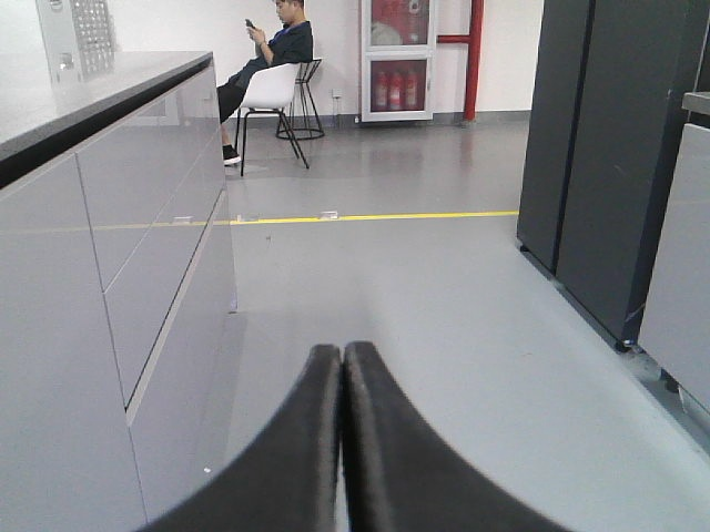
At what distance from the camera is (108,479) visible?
70.8 centimetres

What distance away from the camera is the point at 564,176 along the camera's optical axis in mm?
2079

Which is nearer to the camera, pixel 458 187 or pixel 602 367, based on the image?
pixel 602 367

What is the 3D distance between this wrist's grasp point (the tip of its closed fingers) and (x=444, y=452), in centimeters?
4.6

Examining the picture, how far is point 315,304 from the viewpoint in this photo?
2.092 meters

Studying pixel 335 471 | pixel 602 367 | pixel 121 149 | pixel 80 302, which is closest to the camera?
pixel 335 471

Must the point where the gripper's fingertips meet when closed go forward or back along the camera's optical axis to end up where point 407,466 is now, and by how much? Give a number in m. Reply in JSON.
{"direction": "back", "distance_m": 0.048}

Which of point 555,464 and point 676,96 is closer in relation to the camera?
point 555,464

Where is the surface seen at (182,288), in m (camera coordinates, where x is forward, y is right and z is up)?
(1.168, -0.339, -0.101)

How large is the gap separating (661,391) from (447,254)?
1.133m

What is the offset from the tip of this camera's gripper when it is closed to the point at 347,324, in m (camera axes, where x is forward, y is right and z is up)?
(1.836, 0.021, -0.267)

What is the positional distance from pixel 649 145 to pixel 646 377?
68.5 cm

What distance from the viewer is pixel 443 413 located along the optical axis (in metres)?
1.509

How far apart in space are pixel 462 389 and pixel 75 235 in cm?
125.9

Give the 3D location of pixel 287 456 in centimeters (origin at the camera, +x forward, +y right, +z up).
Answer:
(7.4, -0.7, -2.9)

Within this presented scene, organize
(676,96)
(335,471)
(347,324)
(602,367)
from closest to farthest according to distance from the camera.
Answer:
(335,471)
(676,96)
(602,367)
(347,324)

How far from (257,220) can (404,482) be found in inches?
116.49

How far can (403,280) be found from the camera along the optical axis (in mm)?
2271

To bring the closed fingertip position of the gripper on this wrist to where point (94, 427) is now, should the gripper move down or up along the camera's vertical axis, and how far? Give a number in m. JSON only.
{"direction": "down", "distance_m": 0.196}

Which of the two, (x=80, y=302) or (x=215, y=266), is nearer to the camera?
(x=80, y=302)

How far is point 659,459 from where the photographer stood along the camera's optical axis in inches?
50.37

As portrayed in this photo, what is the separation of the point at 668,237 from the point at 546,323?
0.574 meters

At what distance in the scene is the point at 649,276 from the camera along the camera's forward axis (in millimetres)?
1642

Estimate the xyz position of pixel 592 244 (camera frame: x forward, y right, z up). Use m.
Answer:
(1.895, 0.864, -0.011)

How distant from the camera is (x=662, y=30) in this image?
148.1 cm

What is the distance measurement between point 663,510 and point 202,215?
1270 millimetres

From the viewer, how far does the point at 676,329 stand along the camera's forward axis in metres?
1.409
